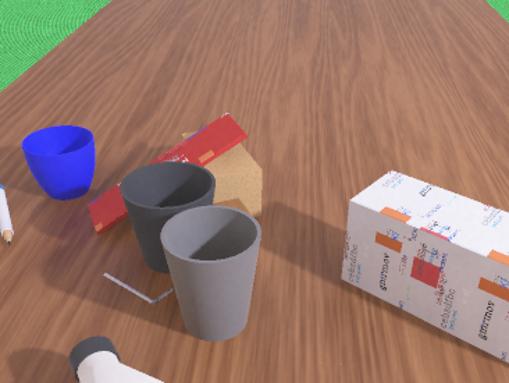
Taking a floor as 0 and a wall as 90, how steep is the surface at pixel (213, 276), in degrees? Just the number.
83
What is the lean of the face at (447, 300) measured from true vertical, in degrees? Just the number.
0
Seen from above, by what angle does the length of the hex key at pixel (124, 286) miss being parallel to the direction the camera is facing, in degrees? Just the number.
52
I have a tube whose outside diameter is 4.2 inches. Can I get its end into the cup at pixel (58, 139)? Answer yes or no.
No
